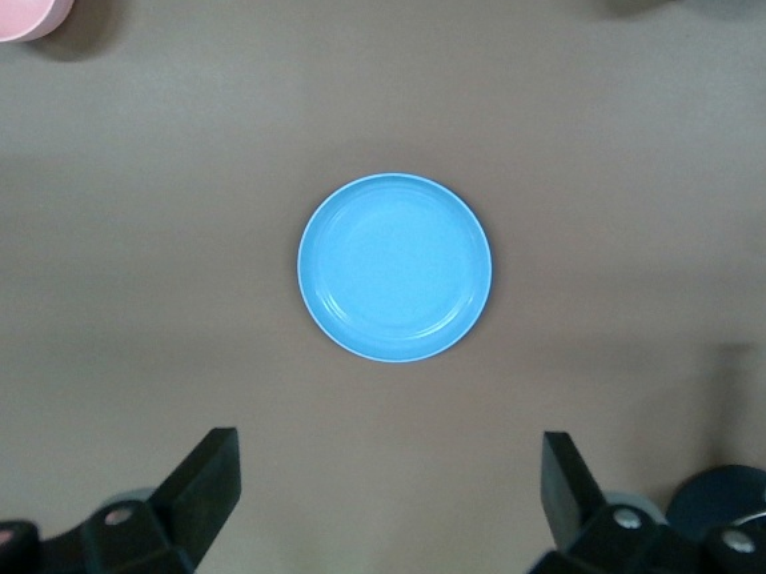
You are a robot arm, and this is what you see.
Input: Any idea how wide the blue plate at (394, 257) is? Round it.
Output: 20cm
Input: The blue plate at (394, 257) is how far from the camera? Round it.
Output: 54cm
